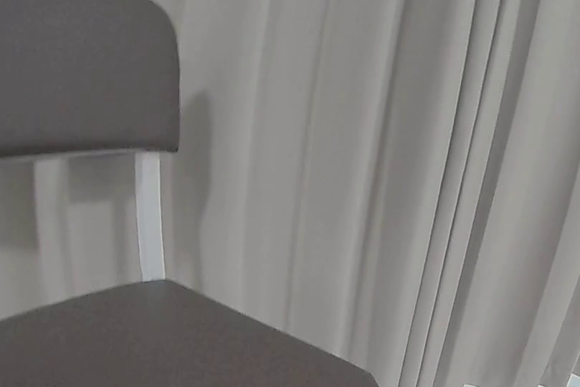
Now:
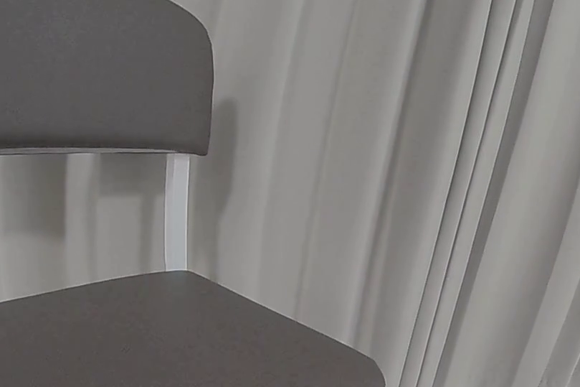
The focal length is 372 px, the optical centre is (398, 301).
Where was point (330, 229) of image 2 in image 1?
[319, 223]
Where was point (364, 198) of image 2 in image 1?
[353, 189]
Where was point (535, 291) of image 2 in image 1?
[537, 277]
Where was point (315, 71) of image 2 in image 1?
[294, 55]
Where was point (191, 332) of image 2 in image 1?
[166, 352]
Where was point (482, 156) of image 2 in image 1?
[478, 137]
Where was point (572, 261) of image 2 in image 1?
[575, 245]
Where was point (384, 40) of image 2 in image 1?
[367, 18]
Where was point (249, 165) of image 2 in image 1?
[227, 160]
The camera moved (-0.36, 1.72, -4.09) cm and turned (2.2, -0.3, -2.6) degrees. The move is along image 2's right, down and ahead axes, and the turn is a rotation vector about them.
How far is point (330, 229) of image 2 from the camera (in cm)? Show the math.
In image 1: (319, 223)
Lens distortion: small
Without the rotation = (319, 223) rotated by (-2.2, 0.3, 2.6) degrees = (325, 234)
Parallax in x = 325 − 330 = -5 px, too small to triangulate
Depth ≈ 69.0 cm
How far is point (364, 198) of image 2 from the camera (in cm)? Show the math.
In image 1: (353, 189)
Lens distortion: small
Without the rotation = (353, 189) rotated by (-2.2, 0.3, 2.6) degrees = (360, 203)
Parallax in y = 203 − 198 = 5 px, too small to triangulate
Depth ≈ 64.1 cm
